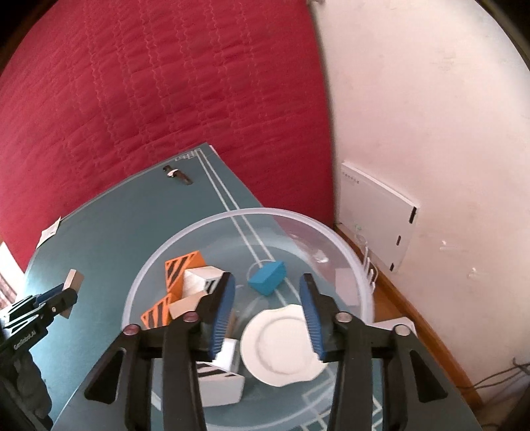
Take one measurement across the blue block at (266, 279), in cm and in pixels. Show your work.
Physical span: about 3.6 cm
Edge pixels: (256, 290), (283, 262)
Apparent span = sqrt((283 - 256)^2 + (290 - 262)^2) = 39 px
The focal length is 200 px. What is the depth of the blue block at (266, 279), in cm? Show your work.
Depth = focal length * physical span / apparent span = 200 * 3.6 / 39 = 18.5 cm
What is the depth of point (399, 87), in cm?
39.0
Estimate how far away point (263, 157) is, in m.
0.724
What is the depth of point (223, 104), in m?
0.571
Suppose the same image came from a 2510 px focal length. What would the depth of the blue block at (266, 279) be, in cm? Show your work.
Depth = focal length * physical span / apparent span = 2510 * 3.6 / 39 = 231.7 cm
